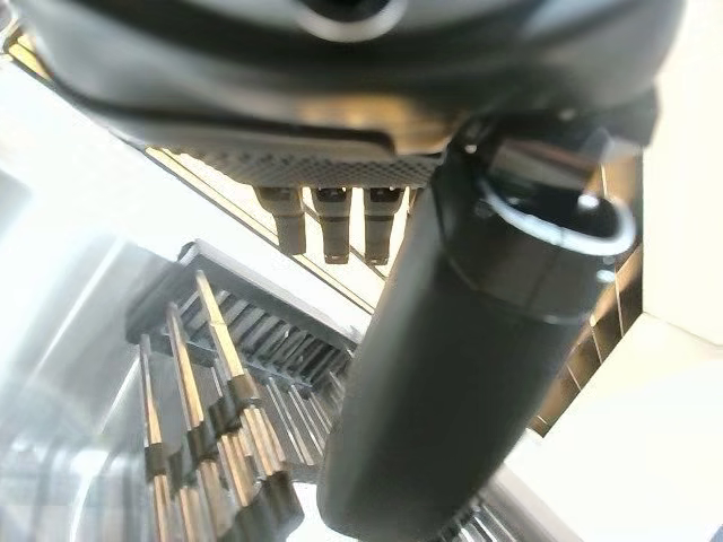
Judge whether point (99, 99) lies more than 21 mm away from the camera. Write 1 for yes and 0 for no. 1
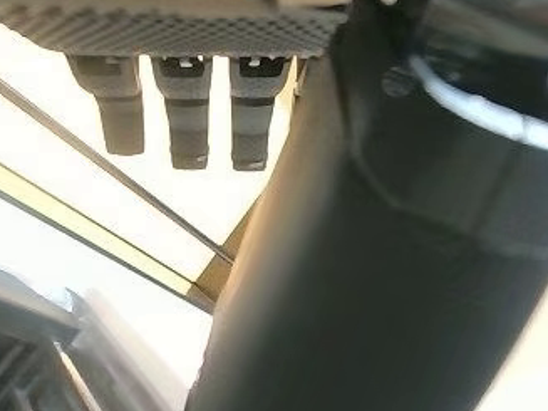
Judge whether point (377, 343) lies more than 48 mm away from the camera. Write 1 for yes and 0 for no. 1
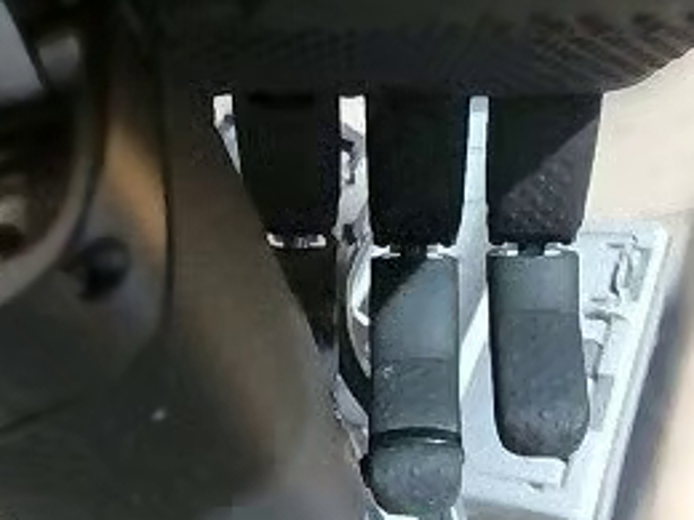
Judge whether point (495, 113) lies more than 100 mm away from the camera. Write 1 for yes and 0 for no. 1
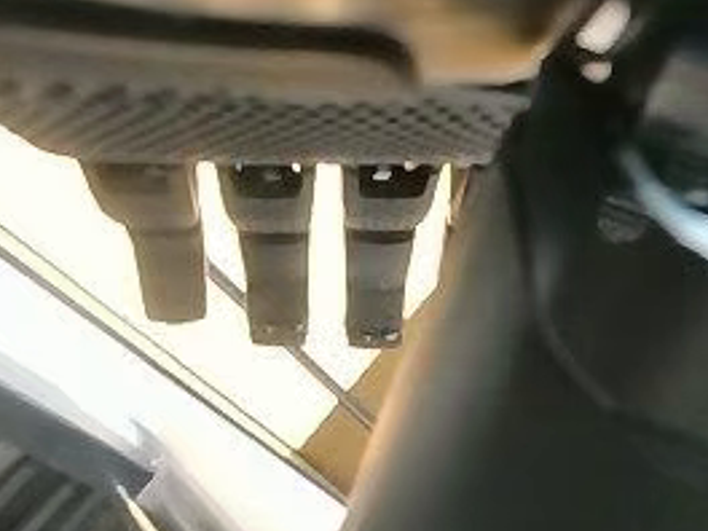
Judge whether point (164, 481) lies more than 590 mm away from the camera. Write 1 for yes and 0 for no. 0
